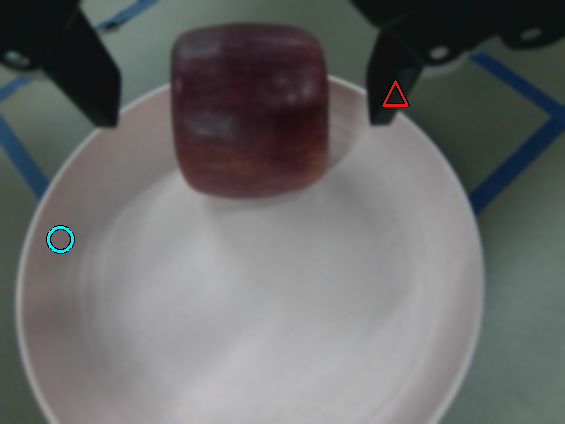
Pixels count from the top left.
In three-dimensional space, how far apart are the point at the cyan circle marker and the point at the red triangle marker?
About 0.161 meters
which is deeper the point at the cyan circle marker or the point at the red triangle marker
The point at the cyan circle marker
